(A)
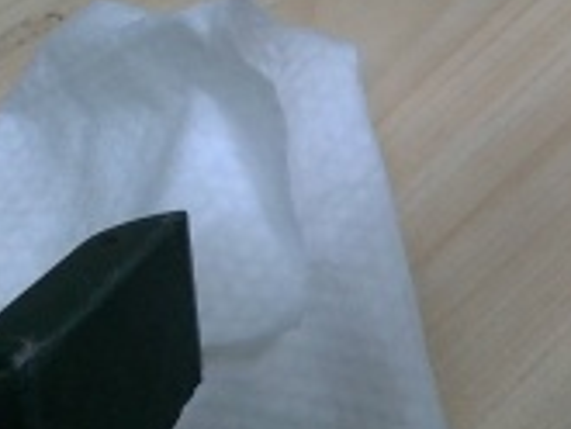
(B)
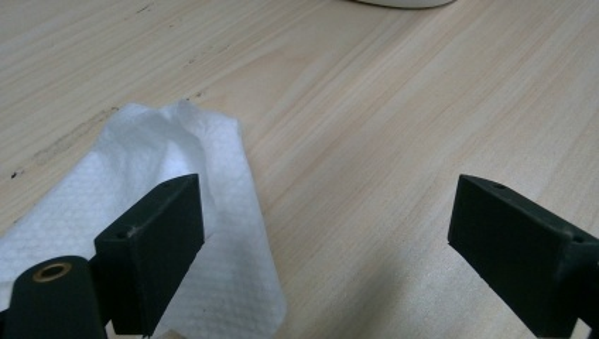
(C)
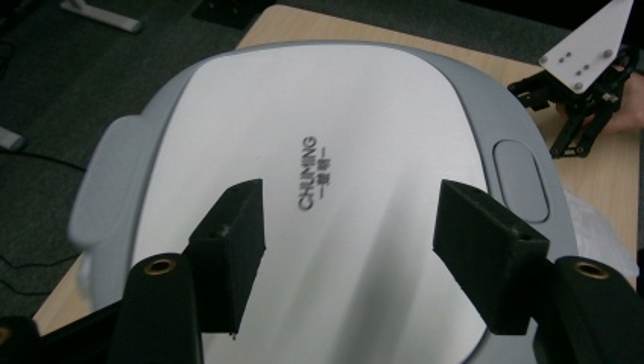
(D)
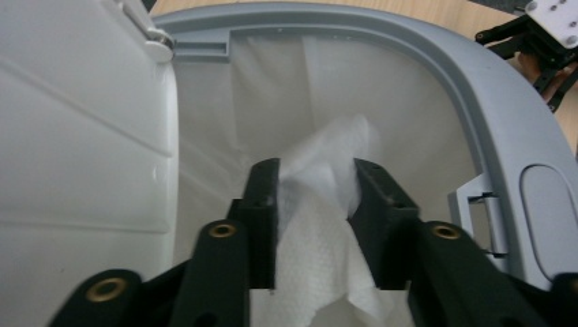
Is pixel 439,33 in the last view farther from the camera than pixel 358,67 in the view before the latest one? Nope
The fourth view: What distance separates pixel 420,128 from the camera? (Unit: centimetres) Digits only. 14.5
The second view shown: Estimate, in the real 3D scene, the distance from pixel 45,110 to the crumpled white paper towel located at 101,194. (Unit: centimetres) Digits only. 6.9
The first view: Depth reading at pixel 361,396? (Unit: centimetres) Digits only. 12.2
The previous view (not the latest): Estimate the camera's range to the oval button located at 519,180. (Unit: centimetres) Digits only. 14.7
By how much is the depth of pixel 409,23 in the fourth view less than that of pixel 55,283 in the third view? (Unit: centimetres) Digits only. 95.9
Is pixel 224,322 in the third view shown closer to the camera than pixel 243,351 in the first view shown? Yep
